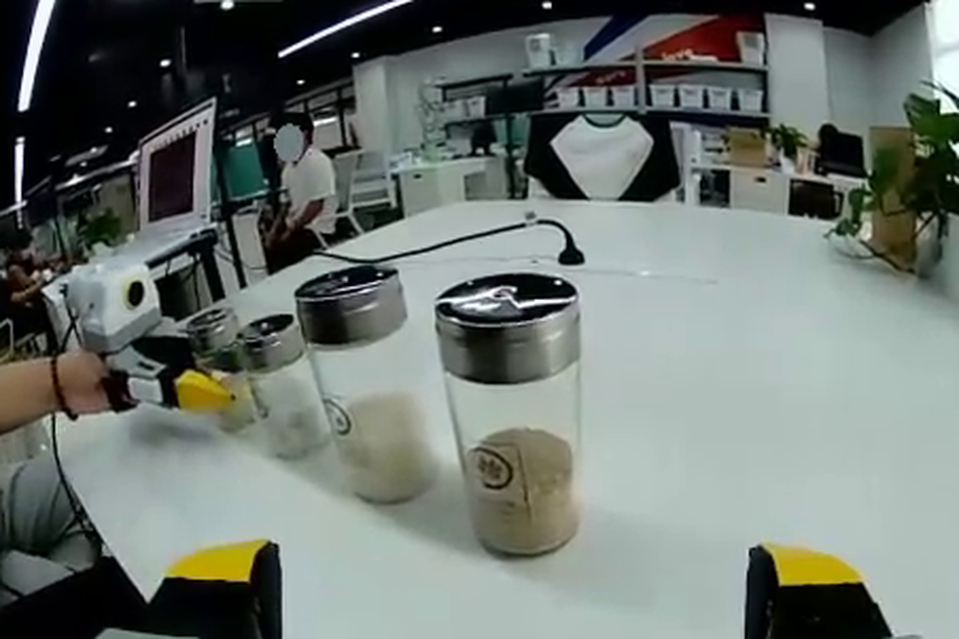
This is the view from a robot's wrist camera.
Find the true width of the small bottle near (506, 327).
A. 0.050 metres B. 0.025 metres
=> A. 0.050 metres
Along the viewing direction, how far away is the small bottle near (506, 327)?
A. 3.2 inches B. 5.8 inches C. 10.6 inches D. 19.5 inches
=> B. 5.8 inches
